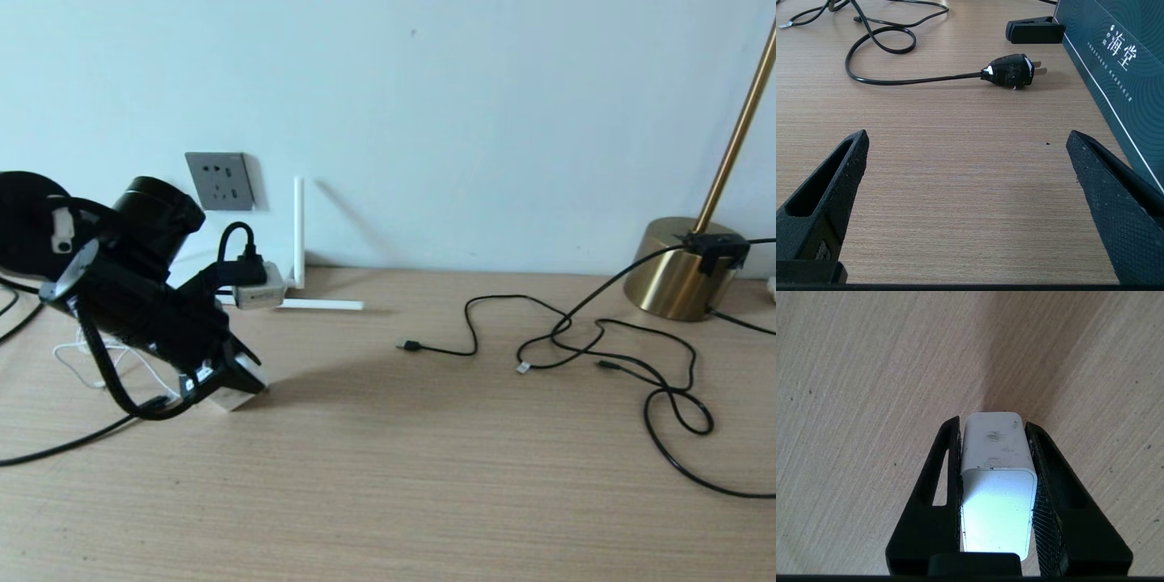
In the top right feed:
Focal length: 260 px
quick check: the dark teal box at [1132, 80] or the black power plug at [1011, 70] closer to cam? the dark teal box
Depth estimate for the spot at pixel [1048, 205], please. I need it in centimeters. roughly 15.4 centimeters
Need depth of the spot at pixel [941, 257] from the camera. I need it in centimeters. roughly 13.0 centimeters
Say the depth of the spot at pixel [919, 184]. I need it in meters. roughly 0.161 meters
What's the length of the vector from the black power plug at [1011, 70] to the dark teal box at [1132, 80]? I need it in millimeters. roughly 87 millimeters
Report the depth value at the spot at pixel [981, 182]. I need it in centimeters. roughly 16.4 centimeters
